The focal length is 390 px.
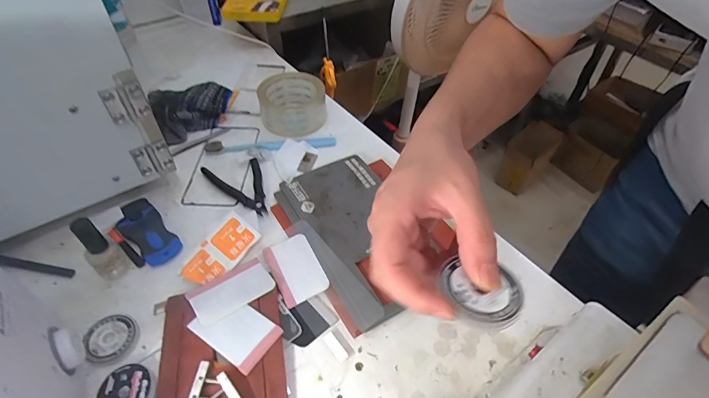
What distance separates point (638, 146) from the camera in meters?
0.491

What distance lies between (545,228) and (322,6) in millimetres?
1086

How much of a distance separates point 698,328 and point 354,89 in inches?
29.50

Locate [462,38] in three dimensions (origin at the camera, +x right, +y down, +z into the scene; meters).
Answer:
(0.207, -0.308, 0.752)

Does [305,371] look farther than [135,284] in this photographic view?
No

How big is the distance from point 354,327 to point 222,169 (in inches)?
10.90

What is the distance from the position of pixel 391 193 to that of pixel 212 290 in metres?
0.251

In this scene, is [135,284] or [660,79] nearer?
[135,284]

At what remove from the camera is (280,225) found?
46.5 centimetres

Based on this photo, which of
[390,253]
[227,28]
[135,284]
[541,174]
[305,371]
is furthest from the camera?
[541,174]

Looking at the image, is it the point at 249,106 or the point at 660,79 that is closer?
the point at 249,106

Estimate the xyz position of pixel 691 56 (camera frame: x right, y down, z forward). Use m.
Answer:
(0.862, -0.364, 1.004)

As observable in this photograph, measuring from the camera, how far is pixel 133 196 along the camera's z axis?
1.597 feet

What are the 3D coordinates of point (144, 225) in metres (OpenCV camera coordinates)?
(-0.245, 0.031, 0.459)

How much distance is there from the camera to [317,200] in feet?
1.598

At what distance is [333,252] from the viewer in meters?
0.438

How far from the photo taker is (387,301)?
15.78 inches

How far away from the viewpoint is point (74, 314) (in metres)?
0.389

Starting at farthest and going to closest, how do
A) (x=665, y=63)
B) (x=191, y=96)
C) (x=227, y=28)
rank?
(x=665, y=63) > (x=227, y=28) > (x=191, y=96)

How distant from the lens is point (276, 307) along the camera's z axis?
39.6 cm

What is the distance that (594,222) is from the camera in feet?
1.839

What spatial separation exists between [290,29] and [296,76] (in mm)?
259

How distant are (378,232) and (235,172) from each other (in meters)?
0.341
